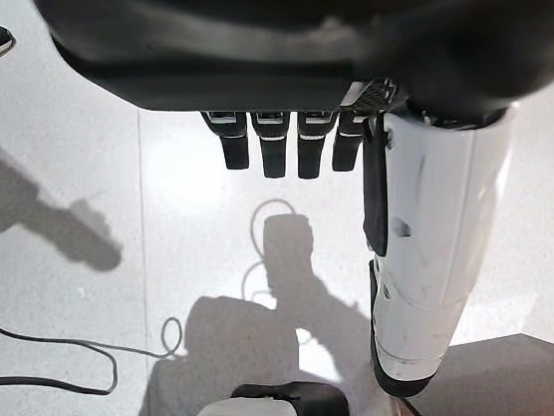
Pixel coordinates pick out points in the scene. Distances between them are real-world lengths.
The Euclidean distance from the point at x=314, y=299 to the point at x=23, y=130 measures 0.669 m.
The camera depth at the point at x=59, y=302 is 0.570 m.
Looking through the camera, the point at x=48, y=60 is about 0.734 m away.
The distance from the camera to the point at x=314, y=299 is 0.557 m.
